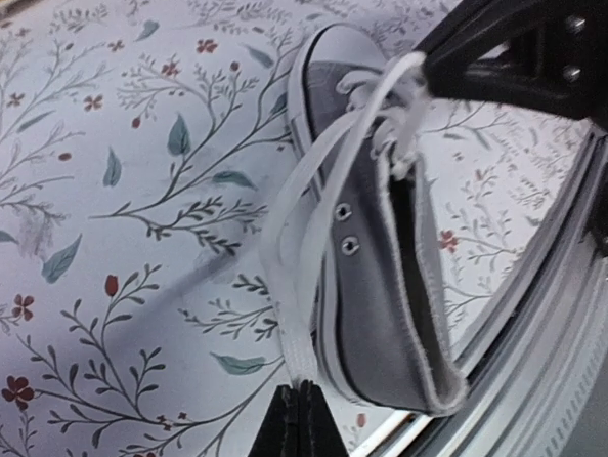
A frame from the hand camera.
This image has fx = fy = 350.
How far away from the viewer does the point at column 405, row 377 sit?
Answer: 13.1 centimeters
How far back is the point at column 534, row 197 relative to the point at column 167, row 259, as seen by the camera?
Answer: 11.7 centimeters
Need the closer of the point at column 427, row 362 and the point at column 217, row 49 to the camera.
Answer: the point at column 427, row 362
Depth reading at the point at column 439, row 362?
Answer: 12.9 centimeters
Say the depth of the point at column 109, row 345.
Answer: 15.1 centimeters
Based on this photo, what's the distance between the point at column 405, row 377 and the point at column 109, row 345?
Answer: 14.1 centimeters
